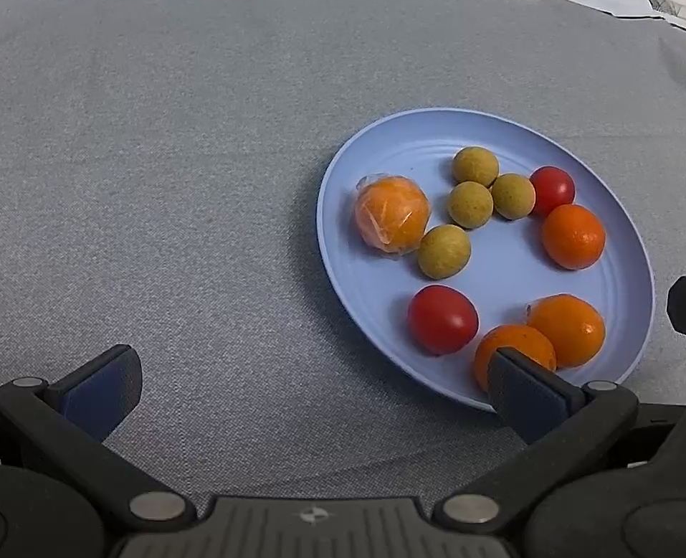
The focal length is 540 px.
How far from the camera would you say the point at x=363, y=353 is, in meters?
I'd estimate 0.245 meters.
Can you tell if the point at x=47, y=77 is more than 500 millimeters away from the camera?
no
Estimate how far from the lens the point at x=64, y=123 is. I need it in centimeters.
Its depth is about 28.6 centimeters.
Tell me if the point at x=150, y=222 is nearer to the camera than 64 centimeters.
yes
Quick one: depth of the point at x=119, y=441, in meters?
Close to 0.203 meters.
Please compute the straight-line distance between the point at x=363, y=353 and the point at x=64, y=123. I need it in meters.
Just about 0.225 meters.
